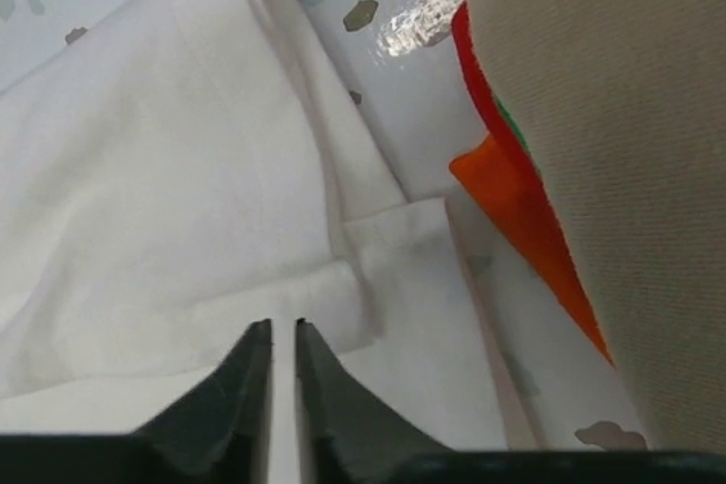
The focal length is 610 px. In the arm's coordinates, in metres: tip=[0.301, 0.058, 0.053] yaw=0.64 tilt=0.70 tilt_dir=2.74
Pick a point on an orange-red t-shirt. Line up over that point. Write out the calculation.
Orange-red t-shirt: at (521, 218)
Spot straight below the gripper: (337, 286)
Gap right in the picture ≈ 0.052 m
Gap up in the picture ≈ 0.028 m
Picture right, in the arm's axes = (cos(yaw), sin(yaw)) = (cos(0.64), sin(0.64)) = (0.802, 0.597)
Picture up, in the arm's axes = (-sin(yaw), cos(yaw)) = (-0.597, 0.802)
Move = gap right · picture right + gap up · picture up = 0.052 · (0.802, 0.597) + 0.028 · (-0.597, 0.802) = (0.025, 0.053) m
Goal = tip + move = (0.301, 0.058) + (0.025, 0.053) = (0.326, 0.111) m
Distance to move = √(0.025² + 0.053²) = 0.059 m
Already lined up (within 0.02 m)? 0.059 ≥ 0.02, so no
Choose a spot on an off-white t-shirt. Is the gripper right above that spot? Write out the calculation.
Off-white t-shirt: at (123, 225)
Spot straight below the gripper: (337, 286)
Gap right in the picture ≈ -0.078 m
Gap up in the picture ≈ 0.013 m
Picture right, in the arm's axes = (cos(yaw), sin(yaw)) = (cos(0.64), sin(0.64)) = (0.802, 0.597)
Picture up, in the arm's axes = (-sin(yaw), cos(yaw)) = (-0.597, 0.802)
Move = gap right · picture right + gap up · picture up = -0.078 · (0.802, 0.597) + 0.013 · (-0.597, 0.802) = (-0.070, -0.036) m
Goal = tip + move = (0.301, 0.058) + (-0.070, -0.036) = (0.231, 0.022) m
Distance to move = √((-0.070)² + (-0.036)²) = 0.079 m
Lined up (within 0.02 m)? 0.079 ≥ 0.02, so no
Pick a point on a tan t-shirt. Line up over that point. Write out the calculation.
Tan t-shirt: at (613, 118)
Spot straight below the gripper: (337, 286)
Gap right in the picture ≈ 0.063 m
Gap up in the picture ≈ 0.056 m
Picture right, in the arm's axes = (cos(yaw), sin(yaw)) = (cos(0.64), sin(0.64)) = (0.802, 0.597)
Picture up, in the arm's axes = (-sin(yaw), cos(yaw)) = (-0.597, 0.802)
Move = gap right · picture right + gap up · picture up = 0.063 · (0.802, 0.597) + 0.056 · (-0.597, 0.802) = (0.017, 0.083) m
Goal = tip + move = (0.301, 0.058) + (0.017, 0.083) = (0.318, 0.141) m
Distance to move = √(0.017² + 0.083²) = 0.085 m
Already lined up (within 0.02 m)? 0.085 ≥ 0.02, so no
